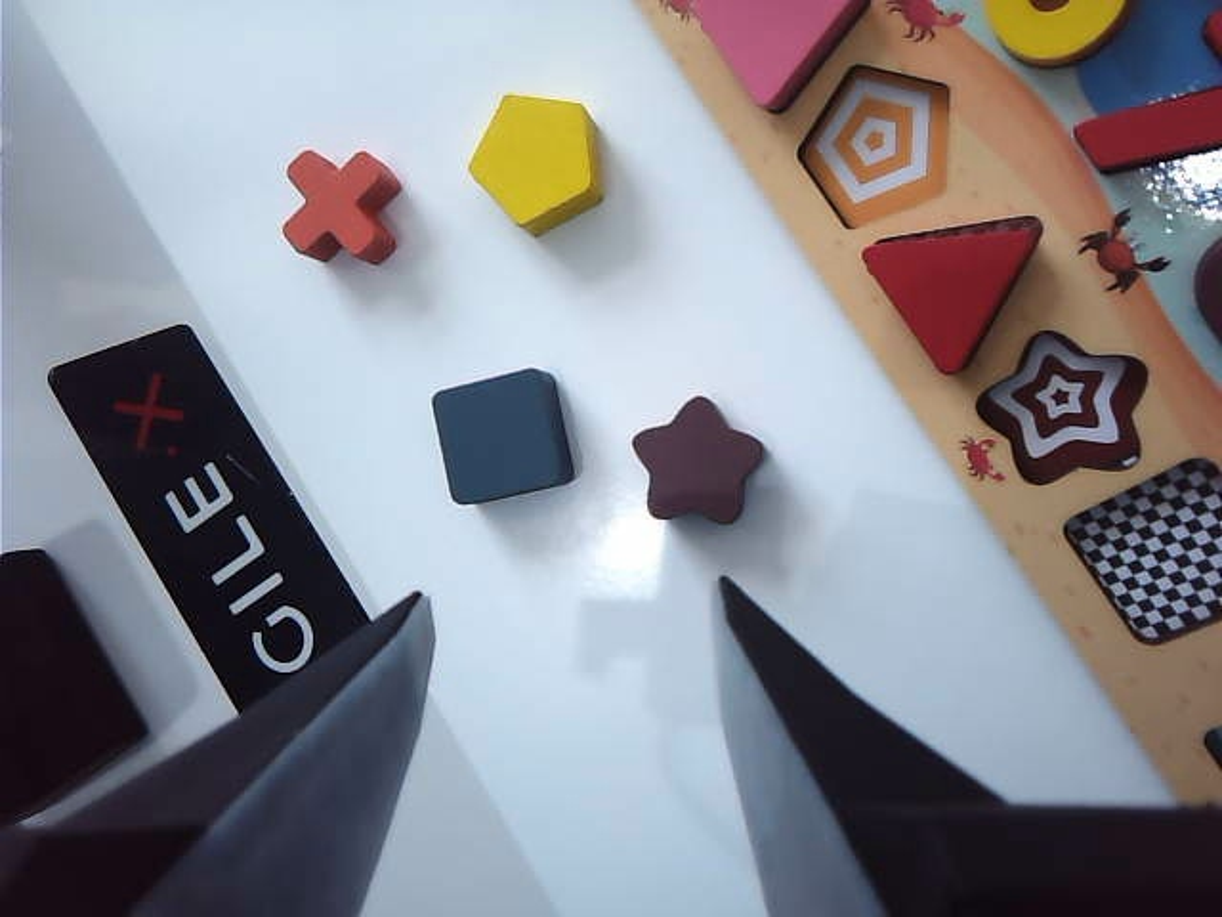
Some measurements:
estimated width of the cube at (503,436): 3.6 cm
the maroon star at (699,461) aperture needed: 3.3 cm
range the cube at (503,436) to the yellow pentagon at (539,163): 7.6 cm
the yellow pentagon at (539,163) camera distance: 24.1 cm
the red-orange cross at (346,207) z distance from camera: 25.3 cm
